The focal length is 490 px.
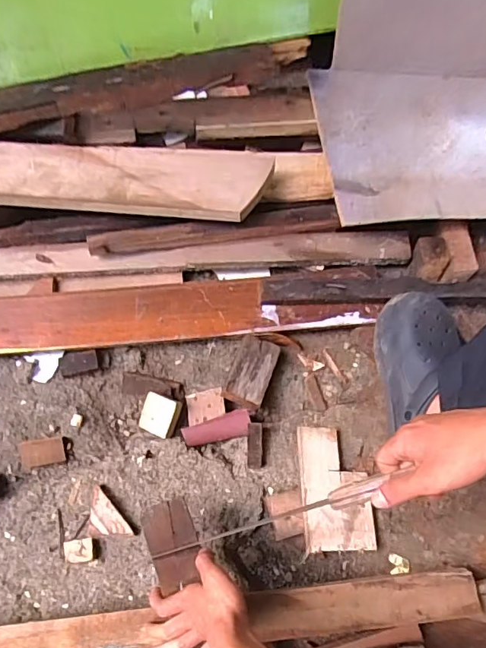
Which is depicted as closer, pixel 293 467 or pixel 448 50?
pixel 293 467

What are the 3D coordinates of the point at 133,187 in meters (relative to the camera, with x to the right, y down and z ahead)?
(-0.158, -0.178, 0.768)

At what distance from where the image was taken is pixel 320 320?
30.45 inches

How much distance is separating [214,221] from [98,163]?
0.188 metres

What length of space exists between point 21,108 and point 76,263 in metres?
0.212

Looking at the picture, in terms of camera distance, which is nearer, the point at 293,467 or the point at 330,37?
the point at 293,467

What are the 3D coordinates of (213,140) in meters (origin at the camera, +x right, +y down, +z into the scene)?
(-0.050, -0.269, 0.879)

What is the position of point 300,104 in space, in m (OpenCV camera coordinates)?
(0.087, -0.319, 0.888)

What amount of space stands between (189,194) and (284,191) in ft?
0.521

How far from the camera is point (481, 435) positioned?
0.394 m

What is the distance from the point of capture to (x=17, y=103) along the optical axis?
2.542 ft

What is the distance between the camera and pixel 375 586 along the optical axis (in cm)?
56.2

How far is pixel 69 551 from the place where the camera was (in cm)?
60.8

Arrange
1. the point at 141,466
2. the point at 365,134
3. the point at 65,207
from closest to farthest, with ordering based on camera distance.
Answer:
the point at 141,466 → the point at 65,207 → the point at 365,134

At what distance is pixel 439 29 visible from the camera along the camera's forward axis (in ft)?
3.105

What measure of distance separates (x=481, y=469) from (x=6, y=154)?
76.6cm

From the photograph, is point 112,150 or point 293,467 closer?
point 293,467

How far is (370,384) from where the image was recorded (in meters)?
0.773

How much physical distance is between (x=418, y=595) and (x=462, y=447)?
28.4cm

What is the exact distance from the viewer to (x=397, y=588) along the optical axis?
56.1 cm

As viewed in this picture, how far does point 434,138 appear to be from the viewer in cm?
88.1

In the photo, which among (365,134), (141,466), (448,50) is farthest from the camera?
(448,50)

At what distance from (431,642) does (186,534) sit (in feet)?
1.307
